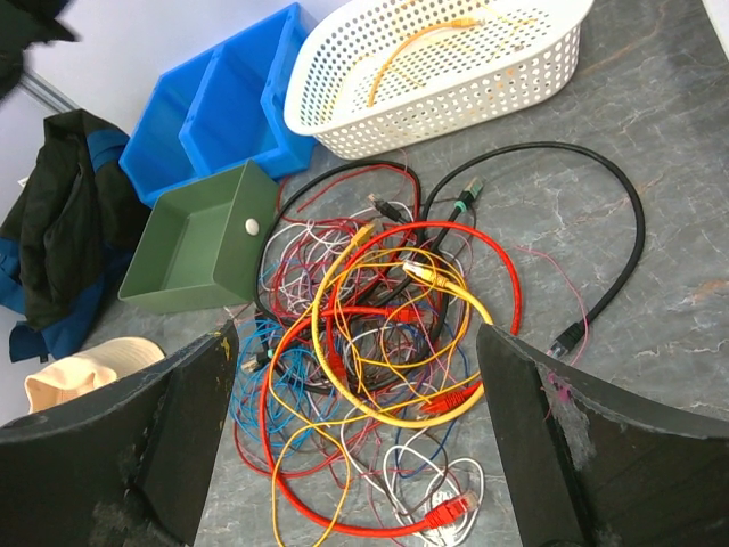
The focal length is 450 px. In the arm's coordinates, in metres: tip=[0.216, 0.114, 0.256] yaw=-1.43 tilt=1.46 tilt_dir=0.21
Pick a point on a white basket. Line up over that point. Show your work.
White basket: pixel (457, 79)
Going straight down, the gripper lands at: (523, 456)
Gap right in the image ≈ 0.022 m, after correcting for the viewing angle (in raw pixels, the point is left of the landing spot)
Gap up in the image ≈ 0.325 m
Image right, in the arm's axes = (cos(yaw), sin(yaw)) = (cos(-1.43), sin(-1.43)) = (0.140, -0.990)
Image up, in the arm's axes = (-sin(yaw), cos(yaw)) = (0.990, 0.140)
Move = gap right × image right + gap up × image up = 0.022 × (0.140, -0.990) + 0.325 × (0.990, 0.140) = (0.325, 0.024) m
Target = tip + move = (0.216, 0.114) + (0.325, 0.024) = (0.541, 0.138) m
Distance to move = √(0.325² + 0.024²) = 0.326 m
Lined up to begin with (within 0.02 m)? 0.326 ≥ 0.02, so no
